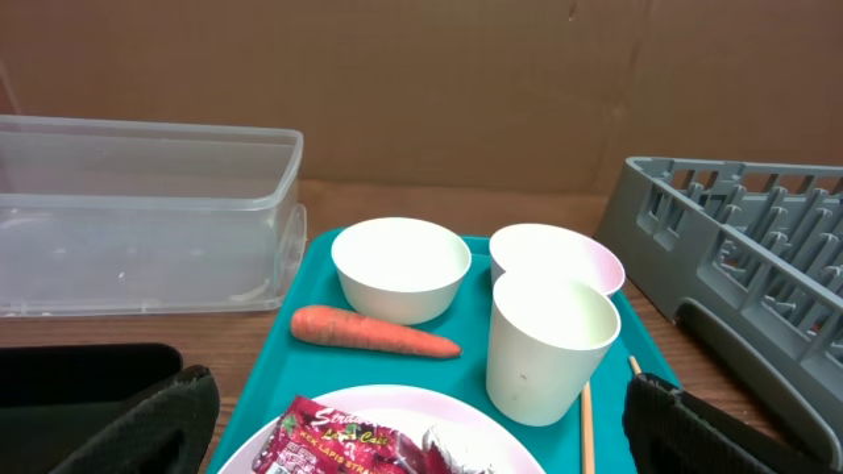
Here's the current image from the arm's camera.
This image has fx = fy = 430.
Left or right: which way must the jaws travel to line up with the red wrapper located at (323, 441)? left
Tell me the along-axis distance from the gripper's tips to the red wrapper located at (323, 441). 89 millimetres
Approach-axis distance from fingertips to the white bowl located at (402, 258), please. 295 millimetres
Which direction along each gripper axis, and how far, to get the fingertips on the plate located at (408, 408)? left by 8 millimetres, then down by 142 millimetres, then forward by 123 millimetres
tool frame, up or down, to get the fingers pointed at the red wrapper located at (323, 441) down
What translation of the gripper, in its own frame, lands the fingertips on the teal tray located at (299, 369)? left by 88 millimetres, then down by 147 millimetres, then forward by 163 millimetres
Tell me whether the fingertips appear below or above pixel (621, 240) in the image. below
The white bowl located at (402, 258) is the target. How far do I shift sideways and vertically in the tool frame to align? left by 20 millimetres, then down by 130 millimetres
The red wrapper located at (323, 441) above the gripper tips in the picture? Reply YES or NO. NO
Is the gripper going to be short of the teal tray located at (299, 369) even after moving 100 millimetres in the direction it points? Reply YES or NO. YES
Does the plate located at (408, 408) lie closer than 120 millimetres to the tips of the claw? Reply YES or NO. NO
